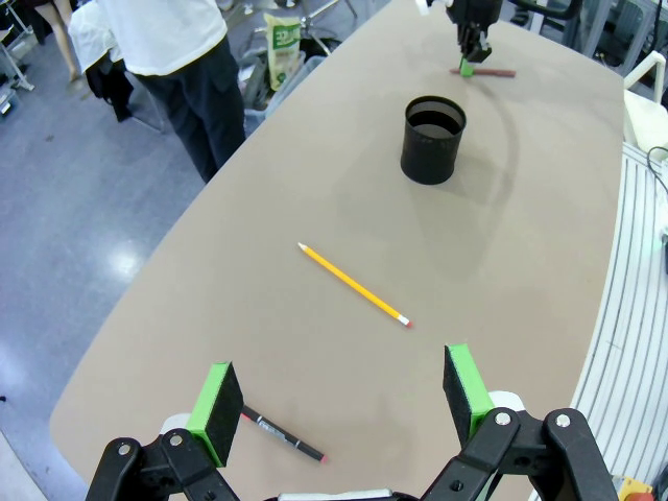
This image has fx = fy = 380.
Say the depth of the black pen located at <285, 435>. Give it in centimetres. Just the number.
39.5
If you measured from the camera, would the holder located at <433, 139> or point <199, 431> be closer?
point <199, 431>
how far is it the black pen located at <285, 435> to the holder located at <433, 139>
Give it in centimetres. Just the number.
39.9
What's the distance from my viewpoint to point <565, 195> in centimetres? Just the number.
51.1
